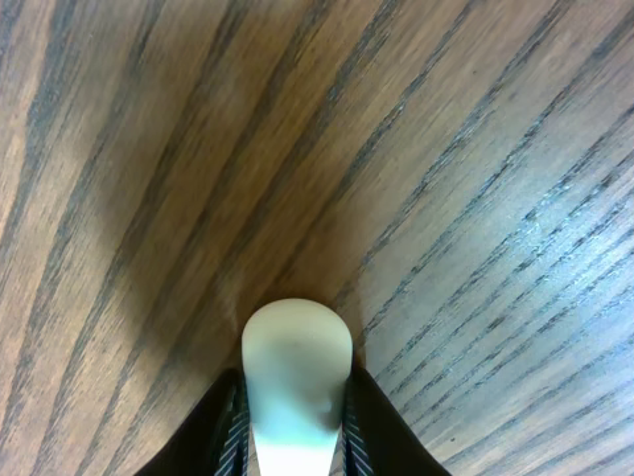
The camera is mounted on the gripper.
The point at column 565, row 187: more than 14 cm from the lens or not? no
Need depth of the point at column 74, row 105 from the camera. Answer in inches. about 2.8 in
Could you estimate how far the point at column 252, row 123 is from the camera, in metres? about 0.072 m
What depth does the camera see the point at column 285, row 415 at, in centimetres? about 9.1 cm
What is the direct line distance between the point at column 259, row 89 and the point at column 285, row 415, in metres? about 0.066 m
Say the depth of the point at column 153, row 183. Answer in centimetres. about 7.7 cm
